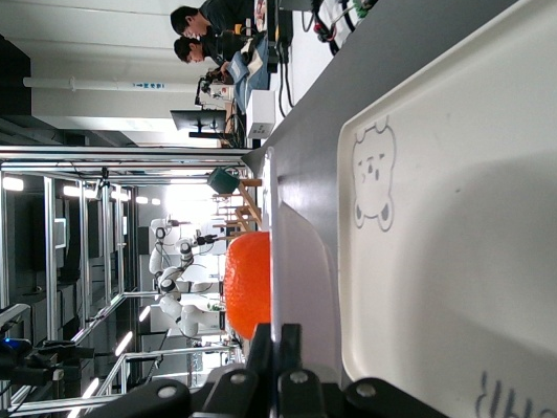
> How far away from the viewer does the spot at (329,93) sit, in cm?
54.4 cm.
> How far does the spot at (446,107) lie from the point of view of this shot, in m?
0.250 m.
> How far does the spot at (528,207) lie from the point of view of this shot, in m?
0.182 m.
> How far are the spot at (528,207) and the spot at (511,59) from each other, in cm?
7.4 cm.
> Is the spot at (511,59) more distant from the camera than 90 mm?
Yep.
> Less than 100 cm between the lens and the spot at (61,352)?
Yep.
